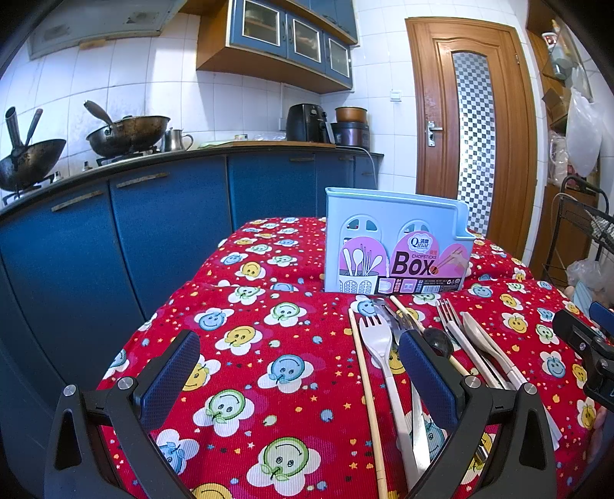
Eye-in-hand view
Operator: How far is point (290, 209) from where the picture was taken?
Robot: 0.983 m, roughly.
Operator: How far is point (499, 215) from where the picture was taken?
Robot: 1.112 m, roughly.
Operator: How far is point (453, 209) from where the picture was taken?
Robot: 0.216 m, roughly.
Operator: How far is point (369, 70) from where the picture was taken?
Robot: 1.275 m, roughly.
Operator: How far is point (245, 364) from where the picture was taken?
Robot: 0.172 m, roughly.
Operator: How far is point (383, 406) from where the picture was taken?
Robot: 0.131 m, roughly.
